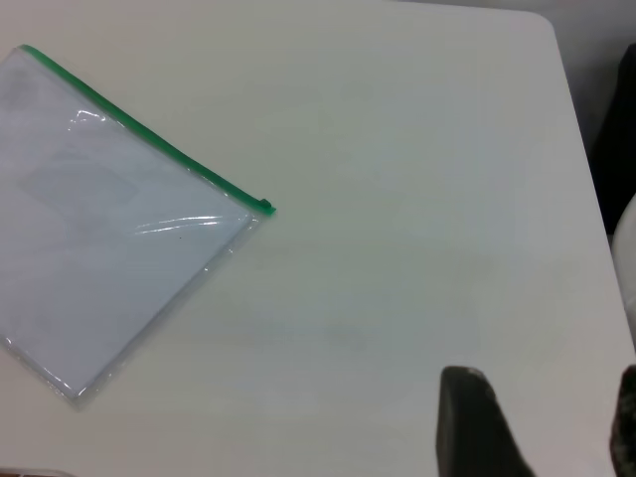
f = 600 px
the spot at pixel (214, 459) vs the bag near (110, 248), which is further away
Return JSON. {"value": "bag near (110, 248)"}
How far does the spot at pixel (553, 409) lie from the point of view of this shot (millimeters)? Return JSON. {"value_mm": 438}
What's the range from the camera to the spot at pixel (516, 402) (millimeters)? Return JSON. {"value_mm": 439}
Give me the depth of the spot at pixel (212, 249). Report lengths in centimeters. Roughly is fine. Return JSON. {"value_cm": 50}
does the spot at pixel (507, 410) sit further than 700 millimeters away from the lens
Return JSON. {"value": false}
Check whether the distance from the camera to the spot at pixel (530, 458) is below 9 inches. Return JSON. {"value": false}
